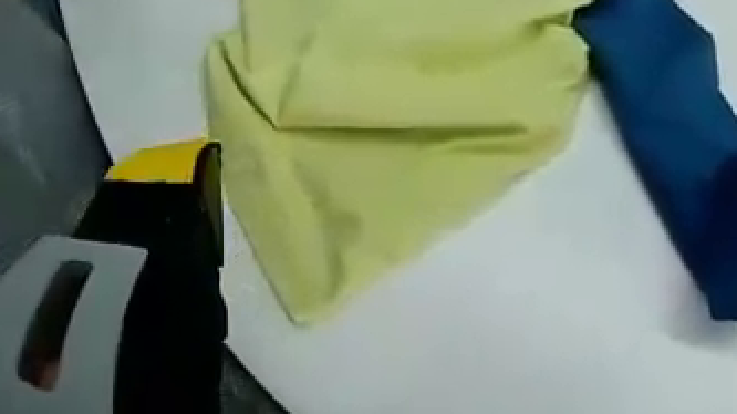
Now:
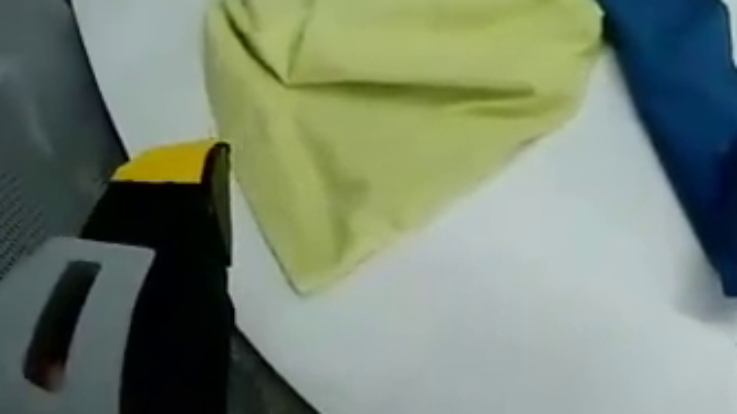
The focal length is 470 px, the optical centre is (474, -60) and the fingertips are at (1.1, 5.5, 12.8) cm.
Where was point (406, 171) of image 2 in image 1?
[398, 207]
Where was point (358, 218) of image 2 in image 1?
[352, 253]
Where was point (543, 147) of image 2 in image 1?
[532, 181]
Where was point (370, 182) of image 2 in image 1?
[363, 218]
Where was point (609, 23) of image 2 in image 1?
[595, 58]
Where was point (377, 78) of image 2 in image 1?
[367, 122]
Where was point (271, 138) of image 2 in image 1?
[266, 175]
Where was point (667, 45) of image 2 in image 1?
[653, 77]
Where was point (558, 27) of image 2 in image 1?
[545, 64]
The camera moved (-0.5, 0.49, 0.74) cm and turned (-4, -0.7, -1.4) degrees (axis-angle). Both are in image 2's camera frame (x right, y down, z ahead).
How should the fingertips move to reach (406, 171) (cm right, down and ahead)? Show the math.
Match in image 1: (398, 207)
Lens distortion: too large to triangulate
Depth: about 19.4 cm
Right of the camera: about -3.1 cm
Down from the camera: about 10.5 cm
Offset = (right, down, depth) - fingertips = (-3.1, 10.5, 19.4) - (1.1, 5.5, 12.8) = (-4.2, 5.0, 6.6) cm
Would the fingertips close on that exact spot? no
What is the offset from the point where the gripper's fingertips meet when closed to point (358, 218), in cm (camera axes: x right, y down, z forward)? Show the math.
Match in image 1: (352, 253)
Lens distortion: too large to triangulate
Depth: about 17.3 cm
Right of the camera: about -5.0 cm
Down from the camera: about 12.0 cm
Offset = (right, down, depth) - fingertips = (-5.0, 12.0, 17.3) - (1.1, 5.5, 12.8) = (-6.1, 6.5, 4.5) cm
Would the fingertips close on that exact spot? no
